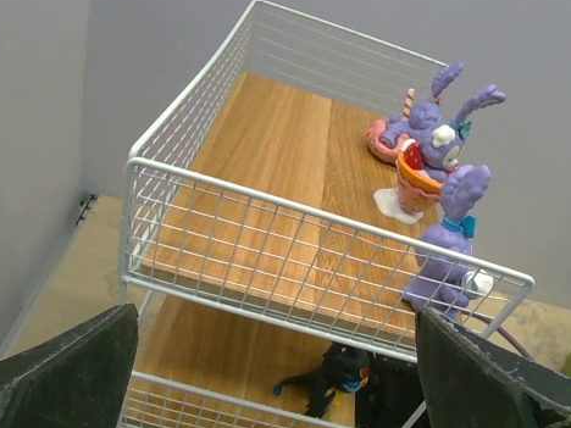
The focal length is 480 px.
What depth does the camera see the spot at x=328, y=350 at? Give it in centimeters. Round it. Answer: Somewhere near 40 centimeters.
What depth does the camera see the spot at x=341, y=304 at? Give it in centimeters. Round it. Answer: Somewhere near 26 centimeters.
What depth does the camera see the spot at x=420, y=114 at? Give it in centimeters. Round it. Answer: Somewhere near 40 centimeters.
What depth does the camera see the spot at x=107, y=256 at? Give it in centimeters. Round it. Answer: Somewhere near 79 centimeters.
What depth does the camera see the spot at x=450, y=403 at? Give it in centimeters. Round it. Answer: Somewhere near 11 centimeters.
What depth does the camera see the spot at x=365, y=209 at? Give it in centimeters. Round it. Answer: Somewhere near 35 centimeters.
